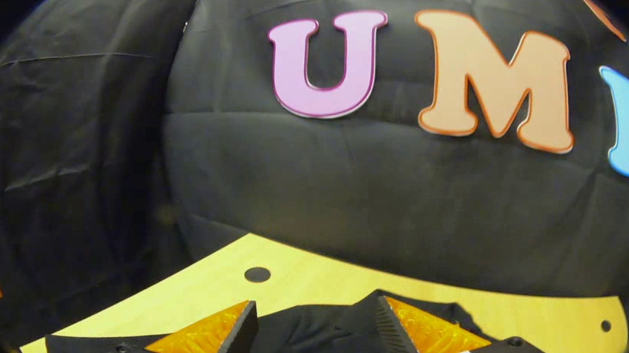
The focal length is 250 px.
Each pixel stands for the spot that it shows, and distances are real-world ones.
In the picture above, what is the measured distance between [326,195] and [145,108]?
710 mm

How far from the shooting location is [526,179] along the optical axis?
15.23 inches

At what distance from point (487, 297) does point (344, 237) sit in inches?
14.70

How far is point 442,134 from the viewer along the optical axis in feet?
1.511

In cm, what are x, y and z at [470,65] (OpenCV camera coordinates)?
(30.2, -26.8, 39.4)

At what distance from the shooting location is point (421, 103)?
0.469m

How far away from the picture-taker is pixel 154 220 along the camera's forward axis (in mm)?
818

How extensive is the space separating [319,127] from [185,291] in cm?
48.2

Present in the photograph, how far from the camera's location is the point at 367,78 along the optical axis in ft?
1.657

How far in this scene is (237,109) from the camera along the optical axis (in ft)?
2.170

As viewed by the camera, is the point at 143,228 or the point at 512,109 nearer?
the point at 512,109

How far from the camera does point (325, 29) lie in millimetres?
519

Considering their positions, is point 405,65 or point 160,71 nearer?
point 405,65

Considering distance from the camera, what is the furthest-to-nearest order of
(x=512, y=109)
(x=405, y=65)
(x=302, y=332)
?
1. (x=405, y=65)
2. (x=512, y=109)
3. (x=302, y=332)

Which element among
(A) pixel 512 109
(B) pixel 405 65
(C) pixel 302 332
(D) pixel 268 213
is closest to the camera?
(C) pixel 302 332

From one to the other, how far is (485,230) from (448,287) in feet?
0.514

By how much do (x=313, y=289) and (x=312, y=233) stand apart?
0.697 ft

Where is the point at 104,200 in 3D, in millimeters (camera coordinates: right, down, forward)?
(-685, 51, 619)

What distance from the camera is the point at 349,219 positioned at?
58.2 centimetres

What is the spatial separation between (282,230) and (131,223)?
57.1cm

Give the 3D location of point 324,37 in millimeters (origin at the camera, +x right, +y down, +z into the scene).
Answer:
(24, -380, 524)

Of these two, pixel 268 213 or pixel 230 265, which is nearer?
pixel 230 265

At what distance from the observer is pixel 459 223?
0.467m
